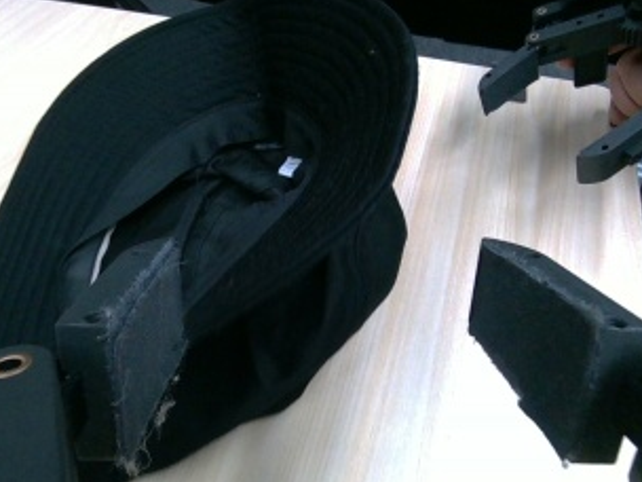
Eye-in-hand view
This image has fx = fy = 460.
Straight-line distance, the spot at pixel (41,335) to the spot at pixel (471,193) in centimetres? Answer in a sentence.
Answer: It's about 26.5 cm.
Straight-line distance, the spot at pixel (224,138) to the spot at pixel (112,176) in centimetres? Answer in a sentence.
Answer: It's about 7.8 cm.
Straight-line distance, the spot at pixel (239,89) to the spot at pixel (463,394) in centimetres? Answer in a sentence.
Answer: It's about 23.6 cm.
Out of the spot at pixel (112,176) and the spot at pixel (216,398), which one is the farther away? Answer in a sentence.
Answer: The spot at pixel (112,176) lies farther out.
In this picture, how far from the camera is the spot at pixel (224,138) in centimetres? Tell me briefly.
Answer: Roughly 31.2 cm.
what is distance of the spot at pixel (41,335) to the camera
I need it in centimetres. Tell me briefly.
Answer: 22.9 cm from the camera.
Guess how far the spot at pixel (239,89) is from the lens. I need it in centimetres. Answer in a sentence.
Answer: It's roughly 31.5 cm from the lens.
